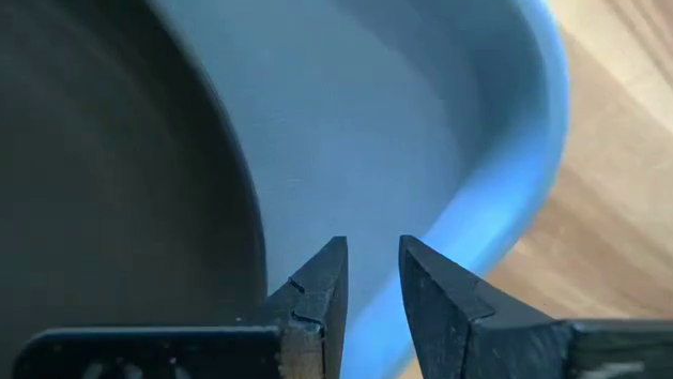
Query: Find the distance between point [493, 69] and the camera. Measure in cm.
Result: Roughly 12.2 centimeters
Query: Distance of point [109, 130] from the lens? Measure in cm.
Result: Roughly 12.5 centimeters
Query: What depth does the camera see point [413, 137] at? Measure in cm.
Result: Roughly 13.7 centimeters
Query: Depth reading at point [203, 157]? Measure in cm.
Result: Roughly 13.2 centimeters
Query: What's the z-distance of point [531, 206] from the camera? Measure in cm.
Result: Roughly 12.6 centimeters
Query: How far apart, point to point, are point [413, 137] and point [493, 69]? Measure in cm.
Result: Roughly 3.7 centimeters
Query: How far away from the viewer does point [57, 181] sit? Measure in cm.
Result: Roughly 12.9 centimeters
